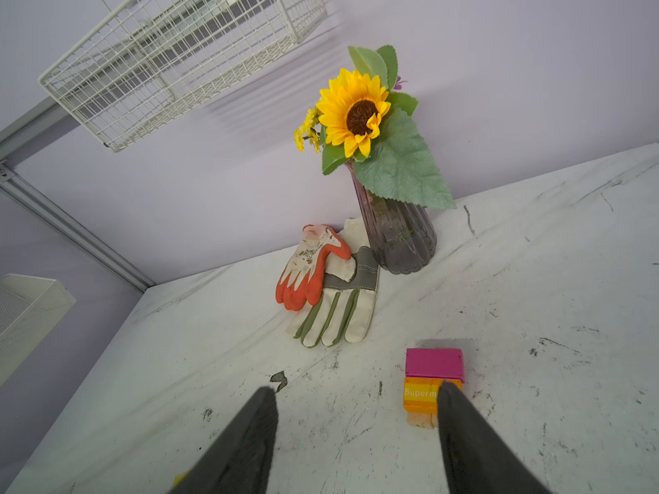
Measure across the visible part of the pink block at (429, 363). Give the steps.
Real size ≈ 6.0 cm
Edges: (406, 362), (463, 365)
Apparent size = √((463 - 406)² + (365 - 362)²) = 57 px
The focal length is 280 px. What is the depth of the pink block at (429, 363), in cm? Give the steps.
Depth = focal length × real size / apparent size = 280 × 6.0 / 57 = 29.5 cm
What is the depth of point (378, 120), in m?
0.25
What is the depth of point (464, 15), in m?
0.35
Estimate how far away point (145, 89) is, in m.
0.42
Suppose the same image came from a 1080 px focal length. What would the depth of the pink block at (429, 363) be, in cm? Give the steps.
Depth = focal length × real size / apparent size = 1080 × 6.0 / 57 = 113.7 cm
